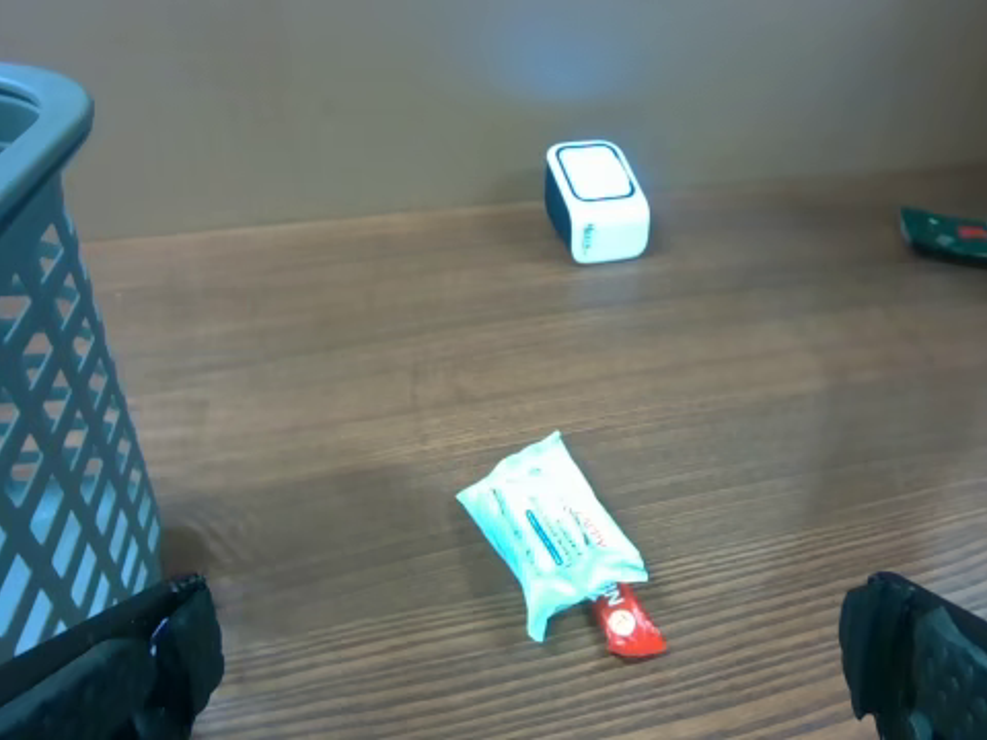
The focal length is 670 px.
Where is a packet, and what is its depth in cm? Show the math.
Position in the image: (554, 535)
Opposite edges: (504, 560), (598, 506)
Span in pixels = √((598 - 504)² + (560 - 506)²) = 108 px
Real span ≈ 6.7 cm
Depth = focal length × real span / span in pixels = 670 × 6.7 / 108 = 41.6 cm
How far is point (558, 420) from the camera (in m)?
0.530
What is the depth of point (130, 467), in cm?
34.4
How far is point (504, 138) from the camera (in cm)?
74.8
